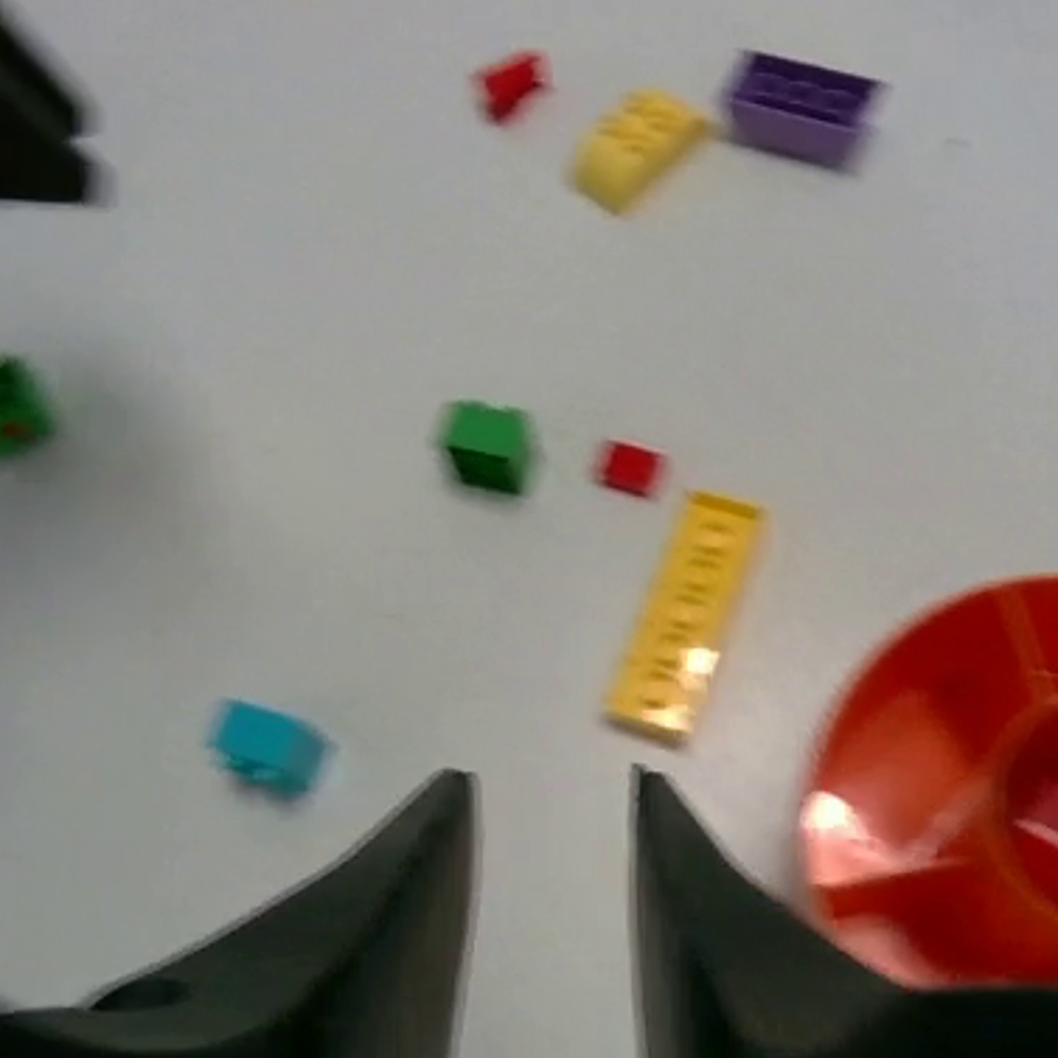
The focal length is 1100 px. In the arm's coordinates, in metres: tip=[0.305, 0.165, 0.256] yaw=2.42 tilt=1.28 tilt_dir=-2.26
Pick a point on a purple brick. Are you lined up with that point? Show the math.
Purple brick: at (795, 110)
Going straight down, the gripper lands at: (647, 999)
Error right in the image: about 0.069 m
Error up in the image: about 0.371 m
Image right, in the arm's axes = (cos(yaw), sin(yaw)) = (cos(2.42), sin(2.42)) = (-0.751, 0.661)
Image up, in the arm's axes = (-sin(yaw), cos(yaw)) = (-0.661, -0.751)
Move = error right * image right + error up * image up = 0.069 * (-0.751, 0.661) + 0.371 * (-0.661, -0.751) = (-0.297, -0.233) m
Target = tip + move = (0.305, 0.165) + (-0.297, -0.233) = (0.008, -0.068) m
Distance to move = sqrt((-0.297)^2 + (-0.233)^2) = 0.377 m
Lined up (within 0.02 m)? 0.377 >= 0.02, so no
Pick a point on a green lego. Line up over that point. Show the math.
Green lego: at (489, 450)
Going straight down, the gripper lands at: (647, 999)
Error right in the image: about -0.057 m
Error up in the image: about 0.198 m
Image right, in the arm's axes = (cos(yaw), sin(yaw)) = (cos(2.42), sin(2.42)) = (-0.751, 0.661)
Image up, in the arm's axes = (-sin(yaw), cos(yaw)) = (-0.661, -0.751)
Move = error right * image right + error up * image up = -0.057 * (-0.751, 0.661) + 0.198 * (-0.661, -0.751) = (-0.088, -0.186) m
Target = tip + move = (0.305, 0.165) + (-0.088, -0.186) = (0.217, -0.021) m
Distance to move = sqrt((-0.088)^2 + (-0.186)^2) = 0.206 m
Lined up already (within 0.02 m)? 0.206 >= 0.02, so no
